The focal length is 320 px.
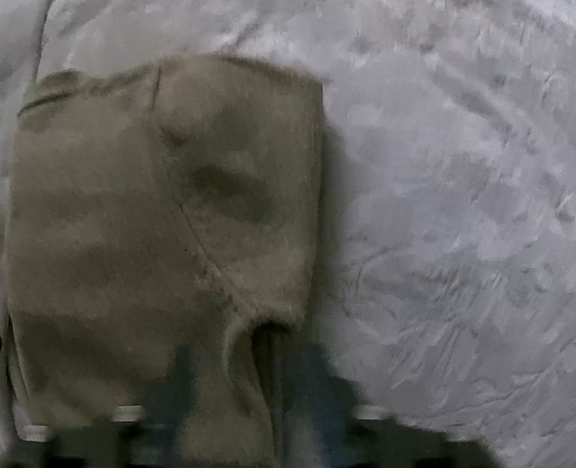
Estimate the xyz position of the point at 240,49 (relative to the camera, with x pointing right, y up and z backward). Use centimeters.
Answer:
(-3.4, 15.7, -23.2)

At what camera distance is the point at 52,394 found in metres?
0.138

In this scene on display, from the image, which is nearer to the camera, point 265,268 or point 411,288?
point 265,268

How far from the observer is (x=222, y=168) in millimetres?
158

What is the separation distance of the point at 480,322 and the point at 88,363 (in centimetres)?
25.9

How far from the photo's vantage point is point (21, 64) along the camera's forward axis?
0.241 meters

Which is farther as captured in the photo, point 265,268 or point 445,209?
point 445,209

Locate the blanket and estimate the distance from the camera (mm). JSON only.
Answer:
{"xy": [487, 212], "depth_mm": 204}

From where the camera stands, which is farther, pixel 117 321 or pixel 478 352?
pixel 478 352

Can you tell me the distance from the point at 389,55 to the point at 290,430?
0.976 feet

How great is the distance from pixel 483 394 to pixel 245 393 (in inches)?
6.95

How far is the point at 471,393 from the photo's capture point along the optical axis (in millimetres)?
180

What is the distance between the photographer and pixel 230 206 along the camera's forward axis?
16.0 centimetres

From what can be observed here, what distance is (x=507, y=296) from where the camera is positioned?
0.192 metres

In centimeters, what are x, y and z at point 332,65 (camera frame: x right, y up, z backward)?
(3.9, 13.6, -22.7)

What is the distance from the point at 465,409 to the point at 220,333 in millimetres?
185

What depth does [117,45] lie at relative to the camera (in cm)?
24.0

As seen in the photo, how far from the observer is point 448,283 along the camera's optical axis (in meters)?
0.197
